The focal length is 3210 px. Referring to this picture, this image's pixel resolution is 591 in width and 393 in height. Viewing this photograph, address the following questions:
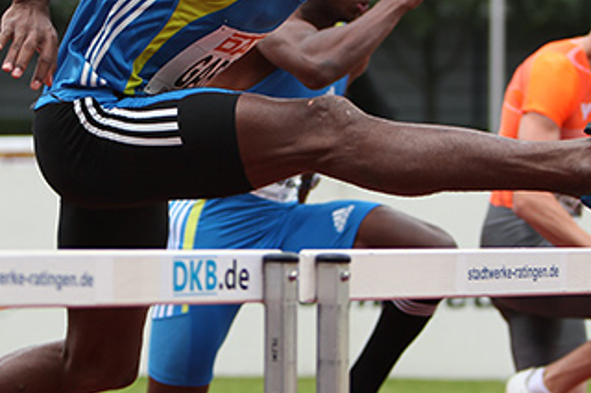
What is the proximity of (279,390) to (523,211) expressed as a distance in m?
5.24

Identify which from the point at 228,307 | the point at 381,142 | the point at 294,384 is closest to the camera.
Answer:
the point at 294,384

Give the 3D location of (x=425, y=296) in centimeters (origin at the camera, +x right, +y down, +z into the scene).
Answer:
(24, 18, 584)

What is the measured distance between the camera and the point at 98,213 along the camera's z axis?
7815 mm

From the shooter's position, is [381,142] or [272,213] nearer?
[381,142]

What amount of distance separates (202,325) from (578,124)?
1997 mm

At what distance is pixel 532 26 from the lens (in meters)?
73.4

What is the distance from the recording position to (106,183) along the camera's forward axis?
7.16 meters

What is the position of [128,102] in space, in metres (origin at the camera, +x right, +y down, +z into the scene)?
(-0.38, -0.21, 7.24)

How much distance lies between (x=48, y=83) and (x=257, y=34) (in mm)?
632

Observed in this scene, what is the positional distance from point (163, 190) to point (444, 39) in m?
67.8

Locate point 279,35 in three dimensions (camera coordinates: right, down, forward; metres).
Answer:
(-0.05, -0.49, 9.76)

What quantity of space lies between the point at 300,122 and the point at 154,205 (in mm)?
1104

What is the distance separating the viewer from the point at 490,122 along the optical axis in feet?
235

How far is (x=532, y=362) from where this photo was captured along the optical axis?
1132 centimetres

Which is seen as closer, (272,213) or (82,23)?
(82,23)

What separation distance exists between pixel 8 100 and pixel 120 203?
6623 cm

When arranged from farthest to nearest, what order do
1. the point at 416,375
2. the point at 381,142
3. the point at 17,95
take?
the point at 17,95, the point at 416,375, the point at 381,142

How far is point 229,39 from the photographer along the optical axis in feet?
25.2

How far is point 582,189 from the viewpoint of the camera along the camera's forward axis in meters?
6.96

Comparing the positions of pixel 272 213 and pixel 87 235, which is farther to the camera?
pixel 272 213

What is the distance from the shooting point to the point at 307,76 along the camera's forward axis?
9.59 metres

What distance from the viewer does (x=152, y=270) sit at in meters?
5.12
